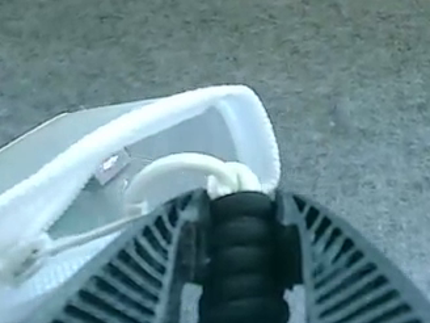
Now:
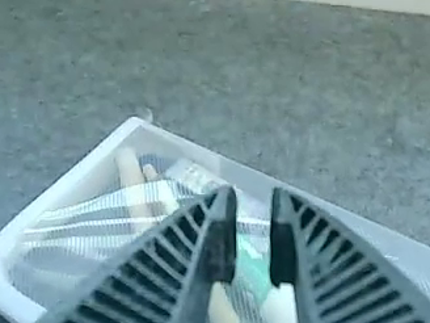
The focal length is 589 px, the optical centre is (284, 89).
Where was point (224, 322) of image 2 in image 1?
out of view
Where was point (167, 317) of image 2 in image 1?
on the gripper
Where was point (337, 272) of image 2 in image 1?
on the gripper
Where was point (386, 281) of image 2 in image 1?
on the gripper
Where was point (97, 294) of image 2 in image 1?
on the gripper
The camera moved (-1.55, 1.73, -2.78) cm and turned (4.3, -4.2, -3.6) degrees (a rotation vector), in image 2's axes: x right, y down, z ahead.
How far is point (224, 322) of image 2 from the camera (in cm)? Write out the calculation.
Same point in image 1: out of view, so can't triangulate
Depth by eye ≈ 27.4 cm
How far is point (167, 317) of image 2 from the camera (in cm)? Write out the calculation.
Same point in image 1: it moves with the camera, so can't triangulate
Depth by eye ≈ 9.2 cm
